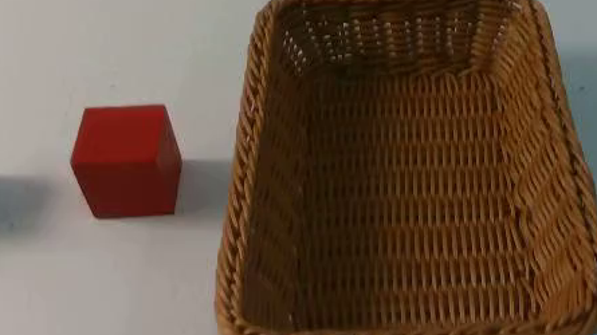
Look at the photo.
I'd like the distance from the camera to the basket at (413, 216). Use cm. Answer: 51.6 cm
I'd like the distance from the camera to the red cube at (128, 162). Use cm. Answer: 48.7 cm
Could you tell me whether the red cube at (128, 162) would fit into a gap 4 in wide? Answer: Yes
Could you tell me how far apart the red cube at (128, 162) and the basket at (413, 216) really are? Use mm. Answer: 175 mm
